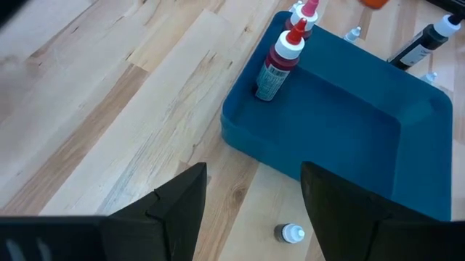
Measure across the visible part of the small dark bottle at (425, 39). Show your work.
Physical span ≈ 3.2 cm
Edges: (420, 32), (434, 49)
Span in pixels = √((434 − 420)² + (49 − 32)²) = 22 px
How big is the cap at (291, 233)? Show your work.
Physical span ≈ 2.2 cm
Edges: (282, 233), (304, 233)
Span in pixels = 304 − 282 = 22 px
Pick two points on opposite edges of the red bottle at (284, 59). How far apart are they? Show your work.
Physical span ≈ 3.3 cm
Edges: (269, 52), (296, 65)
Span in pixels = √((296 − 269)² + (65 − 52)²) = 30 px
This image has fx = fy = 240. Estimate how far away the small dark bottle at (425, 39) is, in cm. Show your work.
Depth = focal length × physical span ÷ span in pixels = 240 × 3.2 ÷ 22 = 34.9 cm
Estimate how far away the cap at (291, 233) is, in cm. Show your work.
Depth = focal length × physical span ÷ span in pixels = 240 × 2.2 ÷ 22 = 24.0 cm
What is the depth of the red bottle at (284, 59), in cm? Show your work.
Depth = focal length × physical span ÷ span in pixels = 240 × 3.3 ÷ 30 = 26.4 cm
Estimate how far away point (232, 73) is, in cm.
33.2
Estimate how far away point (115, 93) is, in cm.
28.5
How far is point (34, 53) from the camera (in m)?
0.283
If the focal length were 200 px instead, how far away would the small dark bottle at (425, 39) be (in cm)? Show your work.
Depth = focal length × physical span ÷ span in pixels = 200 × 3.2 ÷ 22 = 29.1 cm
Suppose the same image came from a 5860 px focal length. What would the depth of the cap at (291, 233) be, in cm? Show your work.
Depth = focal length × physical span ÷ span in pixels = 5860 × 2.2 ÷ 22 = 586.0 cm
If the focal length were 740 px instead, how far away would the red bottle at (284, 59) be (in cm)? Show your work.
Depth = focal length × physical span ÷ span in pixels = 740 × 3.3 ÷ 30 = 81.4 cm
